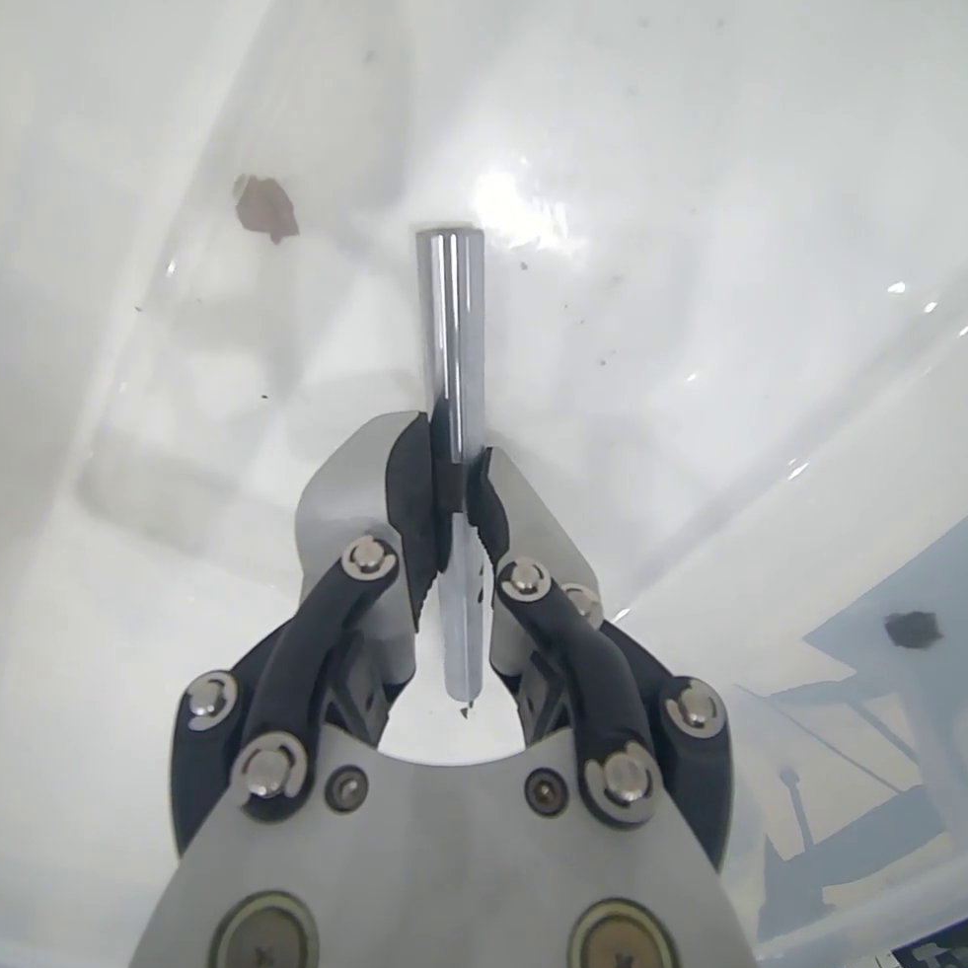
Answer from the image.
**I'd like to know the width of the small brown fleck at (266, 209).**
1.2 centimeters

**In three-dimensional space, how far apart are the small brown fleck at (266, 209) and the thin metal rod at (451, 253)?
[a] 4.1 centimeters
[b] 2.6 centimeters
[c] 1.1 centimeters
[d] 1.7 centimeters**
a

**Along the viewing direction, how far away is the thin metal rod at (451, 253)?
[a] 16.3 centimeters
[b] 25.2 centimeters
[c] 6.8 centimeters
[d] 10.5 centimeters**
d

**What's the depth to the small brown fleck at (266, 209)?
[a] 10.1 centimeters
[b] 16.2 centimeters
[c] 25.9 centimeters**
a

